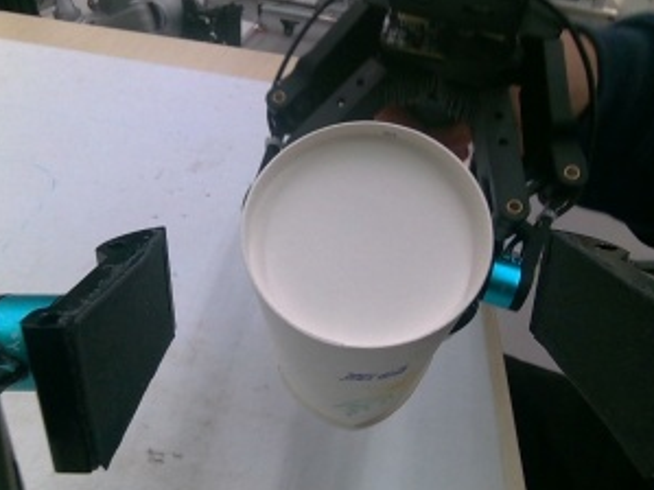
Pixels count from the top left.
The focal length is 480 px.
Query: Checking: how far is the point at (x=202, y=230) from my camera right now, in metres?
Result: Approx. 0.321 metres
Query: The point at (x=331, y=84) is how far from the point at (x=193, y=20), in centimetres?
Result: Approx. 187.6 centimetres
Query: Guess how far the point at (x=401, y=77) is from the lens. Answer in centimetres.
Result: Approx. 17.8 centimetres
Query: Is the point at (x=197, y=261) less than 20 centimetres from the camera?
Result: No
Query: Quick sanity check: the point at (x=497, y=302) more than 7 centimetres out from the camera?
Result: Yes
